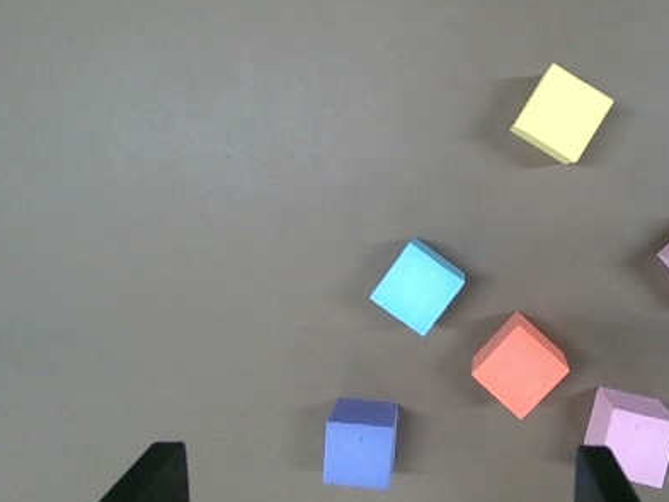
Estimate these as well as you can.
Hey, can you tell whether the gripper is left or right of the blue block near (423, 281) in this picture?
left
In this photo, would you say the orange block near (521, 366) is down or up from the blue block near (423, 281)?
down
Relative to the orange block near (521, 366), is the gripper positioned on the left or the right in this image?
left
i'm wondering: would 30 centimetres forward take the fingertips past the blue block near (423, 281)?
no
